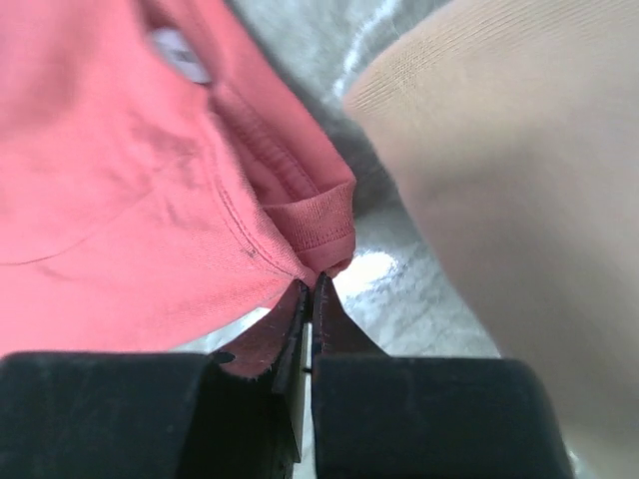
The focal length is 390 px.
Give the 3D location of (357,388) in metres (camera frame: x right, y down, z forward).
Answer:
(0.002, 0.012, 0.032)

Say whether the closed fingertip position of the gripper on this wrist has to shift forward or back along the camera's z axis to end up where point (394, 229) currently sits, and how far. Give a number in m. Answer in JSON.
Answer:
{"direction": "forward", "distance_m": 0.030}

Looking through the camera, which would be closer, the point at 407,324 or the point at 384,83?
the point at 384,83

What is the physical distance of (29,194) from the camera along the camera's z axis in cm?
20.8

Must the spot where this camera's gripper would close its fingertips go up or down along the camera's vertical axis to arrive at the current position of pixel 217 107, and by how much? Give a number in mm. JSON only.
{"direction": "up", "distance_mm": 75}

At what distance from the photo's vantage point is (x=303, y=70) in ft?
0.540

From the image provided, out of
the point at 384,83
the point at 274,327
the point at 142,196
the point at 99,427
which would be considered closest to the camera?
the point at 99,427

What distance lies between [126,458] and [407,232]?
159 millimetres

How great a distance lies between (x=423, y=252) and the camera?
0.591ft

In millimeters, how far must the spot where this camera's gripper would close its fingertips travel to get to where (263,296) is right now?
40

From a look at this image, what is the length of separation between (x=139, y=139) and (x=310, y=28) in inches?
3.73

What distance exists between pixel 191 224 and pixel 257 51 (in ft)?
0.270

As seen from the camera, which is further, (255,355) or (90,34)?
(90,34)

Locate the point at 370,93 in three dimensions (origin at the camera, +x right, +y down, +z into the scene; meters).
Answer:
(0.008, -0.028, 0.077)

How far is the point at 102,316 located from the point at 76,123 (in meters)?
0.105

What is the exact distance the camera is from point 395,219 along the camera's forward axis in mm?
178

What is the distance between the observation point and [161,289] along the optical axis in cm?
20.3

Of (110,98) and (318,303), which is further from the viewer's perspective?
(110,98)

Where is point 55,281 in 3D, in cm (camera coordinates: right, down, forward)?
(-15.4, 2.5, 22.0)

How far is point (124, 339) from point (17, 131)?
0.121 m

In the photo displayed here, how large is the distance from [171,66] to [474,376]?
7.03 inches

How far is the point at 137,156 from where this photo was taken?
188 mm

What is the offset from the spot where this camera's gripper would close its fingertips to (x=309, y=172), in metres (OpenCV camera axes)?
(-0.003, -0.047, 0.023)

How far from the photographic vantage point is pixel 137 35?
167 mm

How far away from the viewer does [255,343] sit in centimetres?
8.4

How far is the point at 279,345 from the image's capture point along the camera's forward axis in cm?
8.4

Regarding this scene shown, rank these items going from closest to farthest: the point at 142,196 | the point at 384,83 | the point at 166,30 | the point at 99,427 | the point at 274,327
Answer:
the point at 99,427 < the point at 384,83 < the point at 274,327 < the point at 166,30 < the point at 142,196
